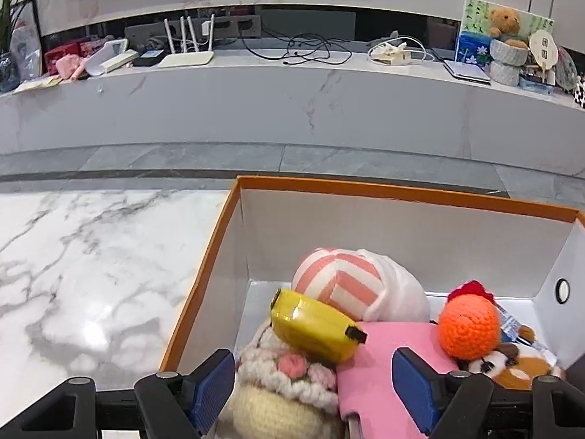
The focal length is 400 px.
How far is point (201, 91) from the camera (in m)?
1.309
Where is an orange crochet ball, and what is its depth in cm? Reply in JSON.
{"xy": [469, 326], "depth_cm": 22.8}
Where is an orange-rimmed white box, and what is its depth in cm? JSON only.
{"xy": [201, 278], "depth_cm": 22.6}
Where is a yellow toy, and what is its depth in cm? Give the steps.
Location: (314, 326)
Endpoints: (270, 304), (355, 350)
Size in the image = √((355 - 270)² + (350 - 304)²) = 97 px
Physical size ≈ 5.5 cm
Distance from the camera = focal length × physical size / size in the image = 400 × 5.5 / 97 = 22.7 cm
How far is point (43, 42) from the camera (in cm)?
136.3
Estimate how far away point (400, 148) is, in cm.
142.5
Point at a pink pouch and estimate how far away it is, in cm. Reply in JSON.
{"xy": [379, 370], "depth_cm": 23.3}
